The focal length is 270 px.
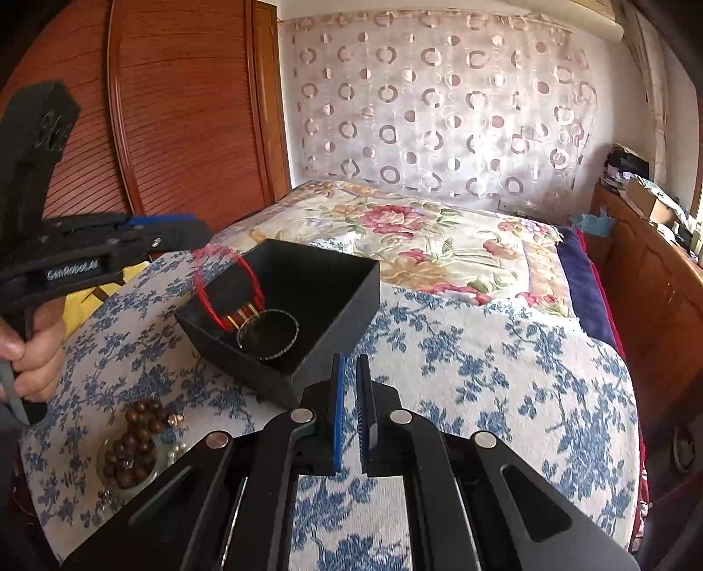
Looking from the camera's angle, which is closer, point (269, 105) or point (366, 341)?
point (366, 341)

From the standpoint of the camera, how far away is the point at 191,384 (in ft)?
0.659

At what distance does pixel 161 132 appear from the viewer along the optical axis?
2.142 ft

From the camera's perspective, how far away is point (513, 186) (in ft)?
5.104

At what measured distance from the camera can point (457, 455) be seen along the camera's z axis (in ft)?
0.217

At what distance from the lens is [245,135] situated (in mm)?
1045

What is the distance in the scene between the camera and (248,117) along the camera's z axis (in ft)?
3.322

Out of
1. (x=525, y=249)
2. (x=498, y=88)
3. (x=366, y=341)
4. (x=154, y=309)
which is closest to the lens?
(x=366, y=341)

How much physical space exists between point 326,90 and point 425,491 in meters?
2.286

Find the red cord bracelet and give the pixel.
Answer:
(229, 290)

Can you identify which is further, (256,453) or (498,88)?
(498,88)

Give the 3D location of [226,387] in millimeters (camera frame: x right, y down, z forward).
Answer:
(-103, 76, 200)

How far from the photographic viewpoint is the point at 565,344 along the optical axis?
201mm

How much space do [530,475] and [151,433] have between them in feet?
0.756

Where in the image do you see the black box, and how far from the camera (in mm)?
(343,281), 242 mm

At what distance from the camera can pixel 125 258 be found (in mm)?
95

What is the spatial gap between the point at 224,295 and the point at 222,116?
1096 mm

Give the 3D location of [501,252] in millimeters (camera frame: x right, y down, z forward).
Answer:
(556, -161, 872)

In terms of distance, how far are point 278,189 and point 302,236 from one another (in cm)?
58.4
